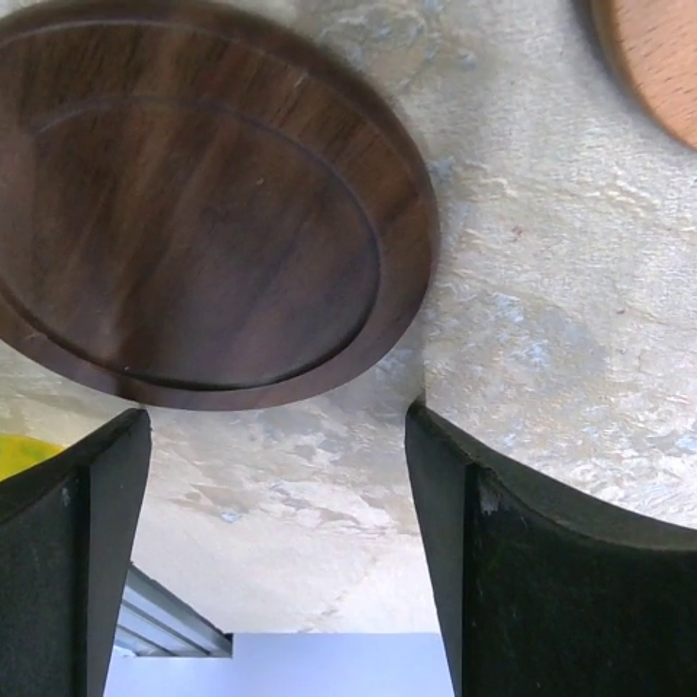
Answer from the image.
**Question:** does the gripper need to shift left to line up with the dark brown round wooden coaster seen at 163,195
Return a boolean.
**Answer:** True

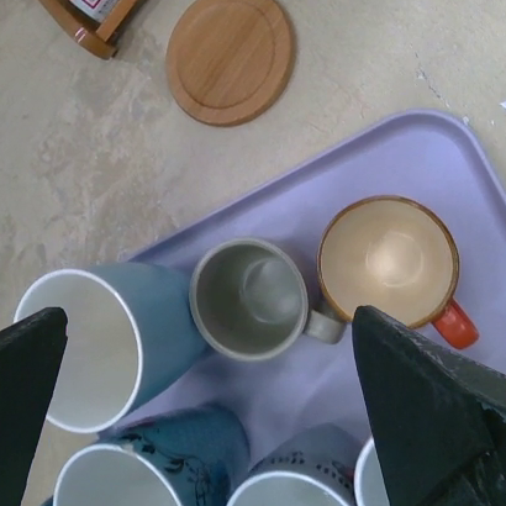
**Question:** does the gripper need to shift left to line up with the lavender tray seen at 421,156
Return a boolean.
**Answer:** False

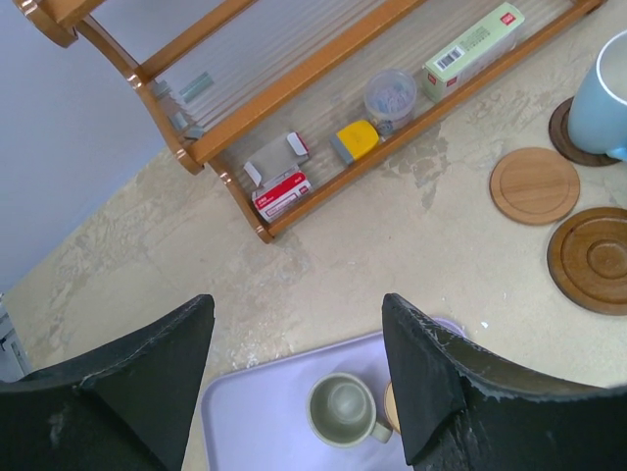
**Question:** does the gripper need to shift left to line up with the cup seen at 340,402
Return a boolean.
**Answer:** False

